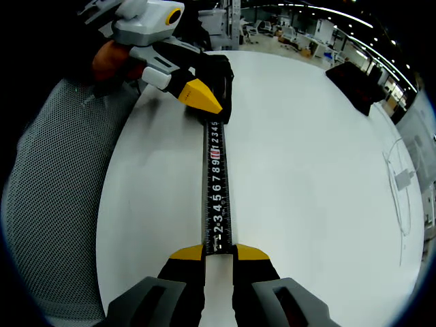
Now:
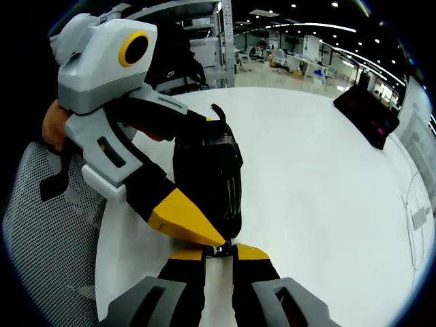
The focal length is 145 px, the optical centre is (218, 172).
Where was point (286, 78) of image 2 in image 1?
[293, 54]
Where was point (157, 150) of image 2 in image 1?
hidden
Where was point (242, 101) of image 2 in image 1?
[242, 59]
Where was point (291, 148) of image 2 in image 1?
[276, 88]
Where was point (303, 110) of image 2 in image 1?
[294, 70]
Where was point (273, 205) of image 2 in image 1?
[257, 114]
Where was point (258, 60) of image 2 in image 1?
[266, 34]
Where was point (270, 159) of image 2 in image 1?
[258, 91]
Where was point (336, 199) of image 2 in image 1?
[311, 123]
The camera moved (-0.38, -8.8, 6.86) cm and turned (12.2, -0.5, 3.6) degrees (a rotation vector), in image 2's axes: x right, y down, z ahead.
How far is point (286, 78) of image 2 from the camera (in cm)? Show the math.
Same point in image 1: (293, 54)
Lens distortion: too large to triangulate
Estimated depth ≈ 250.0 cm
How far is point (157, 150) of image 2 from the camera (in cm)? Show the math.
Same point in image 1: hidden, so can't triangulate
Estimated depth ≈ 23.5 cm
